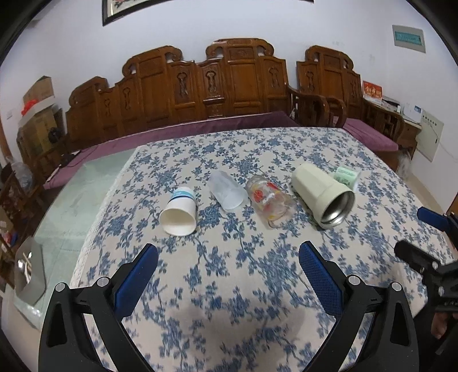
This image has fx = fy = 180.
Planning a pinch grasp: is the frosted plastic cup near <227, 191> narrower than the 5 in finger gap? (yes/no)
Yes
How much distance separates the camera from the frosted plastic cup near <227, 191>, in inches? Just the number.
13.9
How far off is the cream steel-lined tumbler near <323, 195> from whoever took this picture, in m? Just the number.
0.276
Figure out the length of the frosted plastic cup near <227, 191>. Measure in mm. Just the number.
96
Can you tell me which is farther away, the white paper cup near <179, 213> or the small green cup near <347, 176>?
small green cup
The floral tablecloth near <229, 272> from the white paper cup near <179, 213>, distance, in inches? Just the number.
5.3
